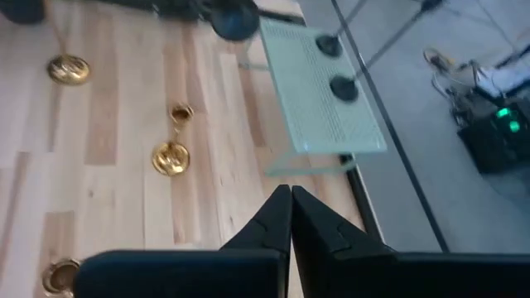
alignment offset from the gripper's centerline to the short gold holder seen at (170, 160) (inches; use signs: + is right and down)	[-7, 5]
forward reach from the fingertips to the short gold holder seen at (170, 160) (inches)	14
